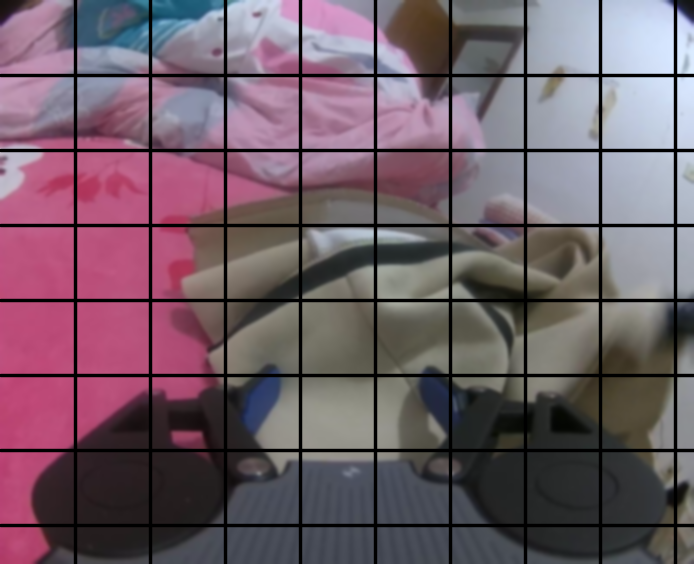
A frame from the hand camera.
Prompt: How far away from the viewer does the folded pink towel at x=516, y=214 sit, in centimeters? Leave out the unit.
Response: 65.8

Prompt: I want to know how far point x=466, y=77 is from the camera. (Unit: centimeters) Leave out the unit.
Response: 209.5

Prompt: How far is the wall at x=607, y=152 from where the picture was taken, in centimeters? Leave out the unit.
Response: 113.5

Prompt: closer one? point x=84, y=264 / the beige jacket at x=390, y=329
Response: beige jacket at x=390, y=329

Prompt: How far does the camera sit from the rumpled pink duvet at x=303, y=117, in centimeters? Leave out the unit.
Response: 52.6

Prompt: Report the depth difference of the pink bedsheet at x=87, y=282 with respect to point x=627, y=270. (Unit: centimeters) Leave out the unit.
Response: -90.5

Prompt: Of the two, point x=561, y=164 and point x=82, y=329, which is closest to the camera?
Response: point x=82, y=329

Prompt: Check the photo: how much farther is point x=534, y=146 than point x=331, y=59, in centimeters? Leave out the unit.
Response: 96.3

